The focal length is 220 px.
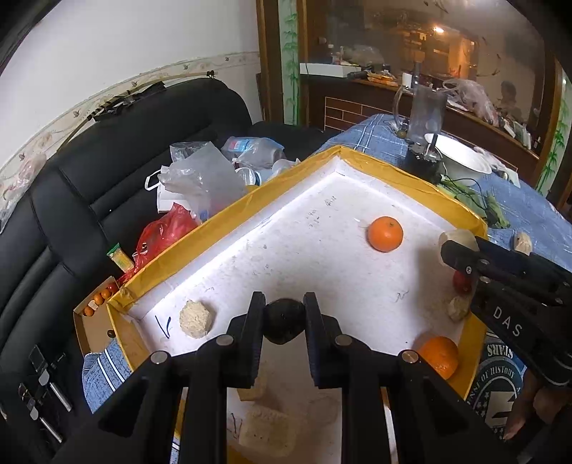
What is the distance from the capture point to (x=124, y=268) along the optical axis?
0.60 metres

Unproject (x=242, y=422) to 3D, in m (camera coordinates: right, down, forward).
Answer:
(-0.028, 0.121, 0.108)

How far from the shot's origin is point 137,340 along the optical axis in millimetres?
123

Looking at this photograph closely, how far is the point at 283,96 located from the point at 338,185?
1.18 m

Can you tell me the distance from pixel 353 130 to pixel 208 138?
2.198ft

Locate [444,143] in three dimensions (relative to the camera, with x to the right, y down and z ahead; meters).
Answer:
(0.330, -0.201, 0.330)

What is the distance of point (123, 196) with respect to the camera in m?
0.60

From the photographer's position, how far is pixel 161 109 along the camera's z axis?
25.45 inches

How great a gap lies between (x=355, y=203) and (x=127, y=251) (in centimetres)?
72.9

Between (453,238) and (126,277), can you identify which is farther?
(126,277)

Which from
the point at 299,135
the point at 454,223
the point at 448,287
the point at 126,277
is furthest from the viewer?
the point at 299,135

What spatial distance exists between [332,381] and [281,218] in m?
0.18

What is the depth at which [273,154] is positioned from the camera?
772mm

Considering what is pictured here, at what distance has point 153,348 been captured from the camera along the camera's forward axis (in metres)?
0.14

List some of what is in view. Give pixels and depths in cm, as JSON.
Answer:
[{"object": "pale ball", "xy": [196, 318], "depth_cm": 14.0}, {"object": "dark fruit", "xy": [283, 320], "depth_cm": 10.8}]

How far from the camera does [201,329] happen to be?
0.14 m

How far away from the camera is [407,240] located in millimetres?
213

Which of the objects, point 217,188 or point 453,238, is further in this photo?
point 217,188
